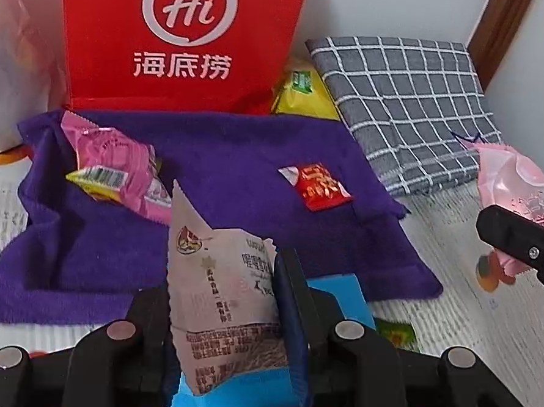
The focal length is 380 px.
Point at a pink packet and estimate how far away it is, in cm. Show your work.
Position in the image: (118, 168)
Opposite edges: (104, 200), (128, 137)
Size in pixels = √((128 - 104)² + (200 - 137)²) = 67 px
True size ≈ 5.4 cm
Distance = focal length × true size / size in pixels = 380 × 5.4 / 67 = 30.6 cm
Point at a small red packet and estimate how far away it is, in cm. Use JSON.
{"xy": [319, 189], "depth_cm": 36.6}
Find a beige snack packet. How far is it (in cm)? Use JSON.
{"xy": [225, 308], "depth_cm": 9.1}
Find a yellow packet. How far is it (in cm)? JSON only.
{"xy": [301, 94], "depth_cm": 44.6}
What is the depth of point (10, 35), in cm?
28.1
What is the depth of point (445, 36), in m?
0.575
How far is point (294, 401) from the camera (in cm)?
18.7
